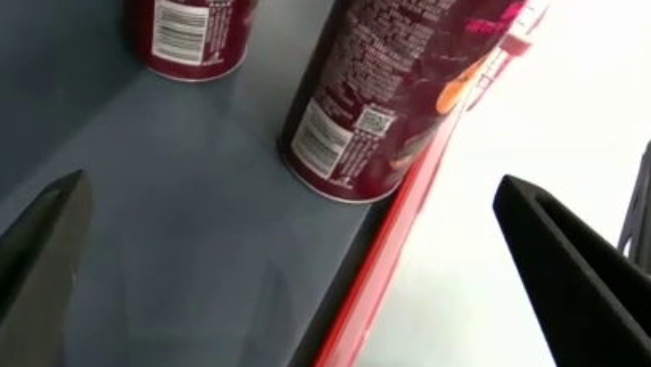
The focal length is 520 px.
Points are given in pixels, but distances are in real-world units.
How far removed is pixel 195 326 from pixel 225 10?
0.469 ft

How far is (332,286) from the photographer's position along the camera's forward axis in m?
0.227

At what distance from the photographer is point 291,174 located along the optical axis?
0.838ft

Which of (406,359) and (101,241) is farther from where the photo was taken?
(406,359)

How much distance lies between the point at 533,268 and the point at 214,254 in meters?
0.138

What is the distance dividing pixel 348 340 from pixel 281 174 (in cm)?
8.4

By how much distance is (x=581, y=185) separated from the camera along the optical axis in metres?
1.564

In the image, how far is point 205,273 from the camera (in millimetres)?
213

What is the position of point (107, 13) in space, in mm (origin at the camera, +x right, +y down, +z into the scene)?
(-121, -95, 283)

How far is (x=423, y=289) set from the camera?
53.31 inches

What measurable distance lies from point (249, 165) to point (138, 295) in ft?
0.276

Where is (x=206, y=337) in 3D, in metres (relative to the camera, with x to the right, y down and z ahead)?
(-0.046, 0.060, 0.197)

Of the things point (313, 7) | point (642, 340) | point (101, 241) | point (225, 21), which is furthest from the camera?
point (313, 7)

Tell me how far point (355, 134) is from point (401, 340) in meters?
1.127

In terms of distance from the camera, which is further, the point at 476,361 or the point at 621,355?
the point at 476,361

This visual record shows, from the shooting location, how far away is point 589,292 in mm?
97

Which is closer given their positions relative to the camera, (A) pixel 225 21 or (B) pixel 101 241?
(B) pixel 101 241

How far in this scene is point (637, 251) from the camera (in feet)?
1.604

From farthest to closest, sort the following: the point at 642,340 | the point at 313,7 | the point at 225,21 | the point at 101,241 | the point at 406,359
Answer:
the point at 406,359
the point at 313,7
the point at 225,21
the point at 101,241
the point at 642,340

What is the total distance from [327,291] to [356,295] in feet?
0.043

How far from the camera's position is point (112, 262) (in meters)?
0.204

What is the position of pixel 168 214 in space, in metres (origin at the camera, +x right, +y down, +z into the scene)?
(-0.069, 0.014, 0.224)

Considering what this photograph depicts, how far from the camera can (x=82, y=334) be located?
0.604 feet
